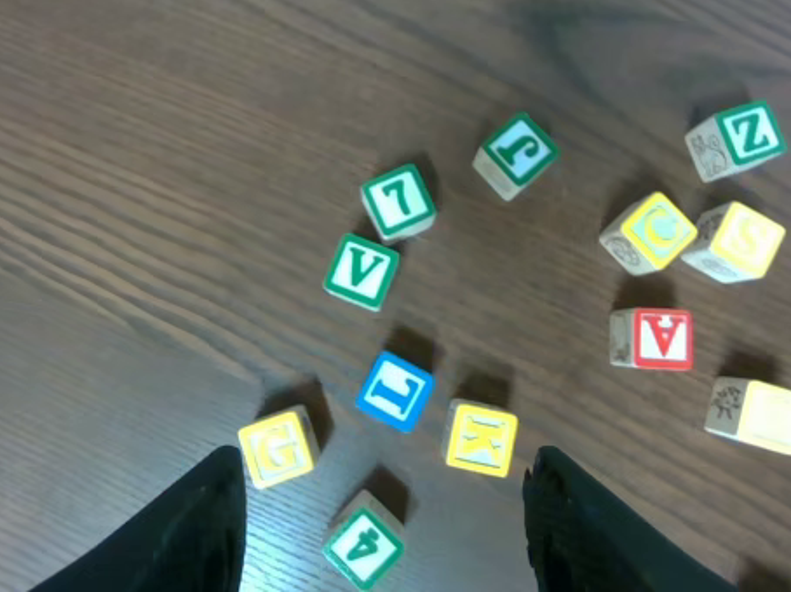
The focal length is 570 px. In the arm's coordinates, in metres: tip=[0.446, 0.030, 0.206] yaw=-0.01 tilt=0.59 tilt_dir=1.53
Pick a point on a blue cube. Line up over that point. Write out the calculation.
Blue cube: at (394, 397)
Spot straight below the gripper: (370, 400)
Error right in the image ~ 0.012 m
Error up in the image ~ 0.001 m
Image right, in the arm's axes = (cos(yaw), sin(yaw)) = (cos(-0.01), sin(-0.01)) = (1.000, -0.010)
Image up, in the arm's axes = (-sin(yaw), cos(yaw)) = (0.010, 1.000)
Move = error right * image right + error up * image up = 0.012 * (1.000, -0.010) + 0.001 * (0.010, 1.000) = (0.012, 0.001) m
New position = tip + move = (0.446, 0.030) + (0.012, 0.001) = (0.458, 0.031) m
Length of the move = sqrt(0.012**2 + 0.001**2) = 0.012 m
Lined up already (within 0.02 m)? 0.012 < 0.02, so yes
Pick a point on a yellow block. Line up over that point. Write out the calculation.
Yellow block: at (277, 443)
Spot straight below the gripper: (370, 400)
Error right in the image ~ -0.045 m
Error up in the image ~ -0.020 m
Image right, in the arm's axes = (cos(yaw), sin(yaw)) = (cos(-0.01), sin(-0.01)) = (1.000, -0.010)
Image up, in the arm's axes = (-sin(yaw), cos(yaw)) = (0.010, 1.000)
Move = error right * image right + error up * image up = -0.045 * (1.000, -0.010) + (-0.020) * (0.010, 1.000) = (-0.045, -0.020) m
New position = tip + move = (0.446, 0.030) + (-0.045, -0.020) = (0.401, 0.010) m
Length of the move = sqrt((-0.045)**2 + (-0.020)**2) = 0.049 m
Lined up already (within 0.02 m)? 0.049 >= 0.02, so no
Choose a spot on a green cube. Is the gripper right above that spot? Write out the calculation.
Green cube: at (366, 262)
Spot straight below the gripper: (370, 400)
Error right in the image ~ -0.003 m
Error up in the image ~ 0.067 m
Image right, in the arm's axes = (cos(yaw), sin(yaw)) = (cos(-0.01), sin(-0.01)) = (1.000, -0.010)
Image up, in the arm's axes = (-sin(yaw), cos(yaw)) = (0.010, 1.000)
Move = error right * image right + error up * image up = -0.003 * (1.000, -0.010) + 0.067 * (0.010, 1.000) = (-0.002, 0.067) m
New position = tip + move = (0.446, 0.030) + (-0.002, 0.067) = (0.444, 0.097) m
Length of the move = sqrt((-0.002)**2 + 0.067**2) = 0.067 m
Lined up (within 0.02 m)? 0.067 >= 0.02, so no
